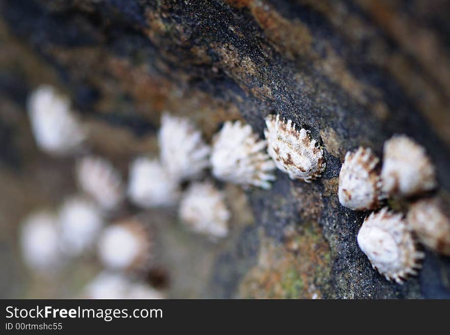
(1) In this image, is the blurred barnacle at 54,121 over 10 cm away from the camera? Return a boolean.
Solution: true
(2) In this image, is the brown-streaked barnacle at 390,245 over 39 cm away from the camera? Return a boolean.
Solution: false
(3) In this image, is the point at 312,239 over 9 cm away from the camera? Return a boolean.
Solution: true
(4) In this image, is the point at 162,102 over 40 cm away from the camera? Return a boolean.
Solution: false
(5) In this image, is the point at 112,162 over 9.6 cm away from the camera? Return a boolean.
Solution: true
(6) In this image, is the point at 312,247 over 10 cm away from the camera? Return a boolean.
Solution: true
